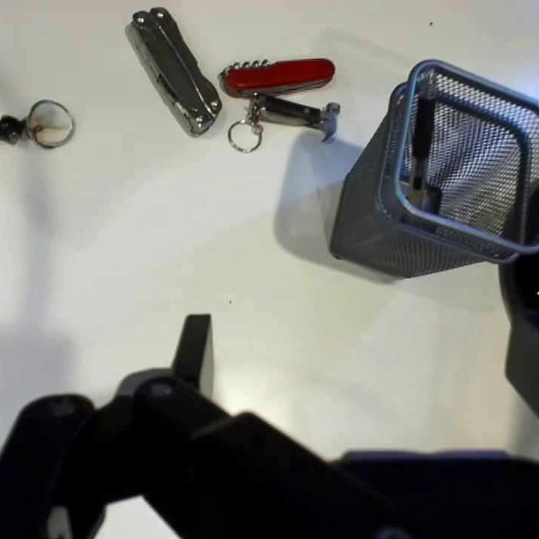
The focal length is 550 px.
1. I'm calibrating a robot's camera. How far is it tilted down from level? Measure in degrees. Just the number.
70
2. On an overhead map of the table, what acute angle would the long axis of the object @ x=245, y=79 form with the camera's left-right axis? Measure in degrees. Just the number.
17
